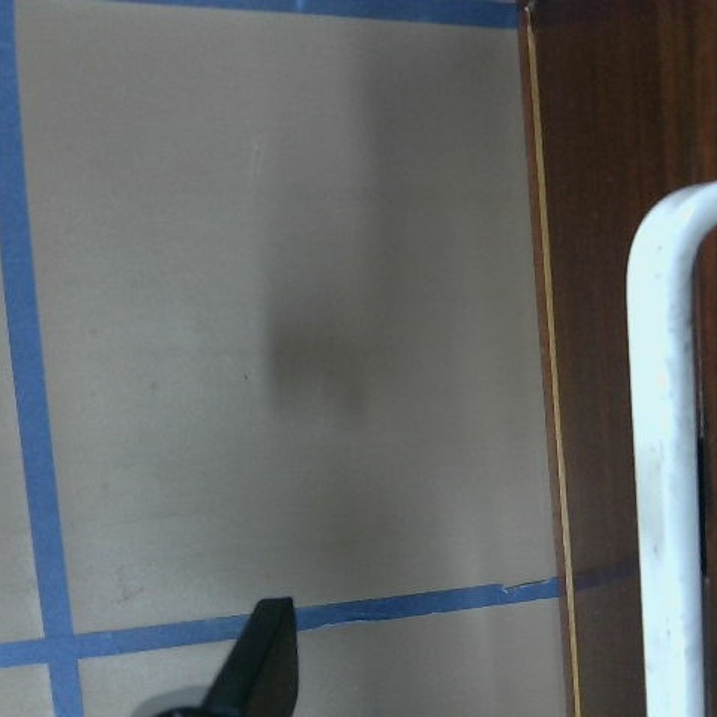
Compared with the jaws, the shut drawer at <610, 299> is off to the right.
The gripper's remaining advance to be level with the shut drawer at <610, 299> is 3 inches.
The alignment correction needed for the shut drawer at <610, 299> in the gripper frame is 2 inches right and 3 inches up.
